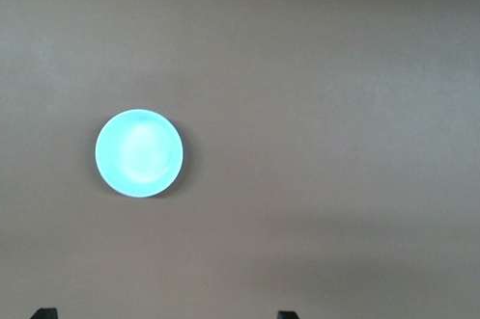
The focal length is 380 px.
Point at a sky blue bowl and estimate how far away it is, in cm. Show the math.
Position in the image: (138, 150)
Opposite edges: (139, 109), (139, 197)
Span in the image = 197 - 109 = 88 px
Real span ≈ 12.3 cm
Depth = focal length · real span / span in the image = 380 · 12.3 / 88 = 53.1 cm
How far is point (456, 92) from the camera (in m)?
0.539
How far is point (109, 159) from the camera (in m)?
0.538
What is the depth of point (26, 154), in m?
0.557
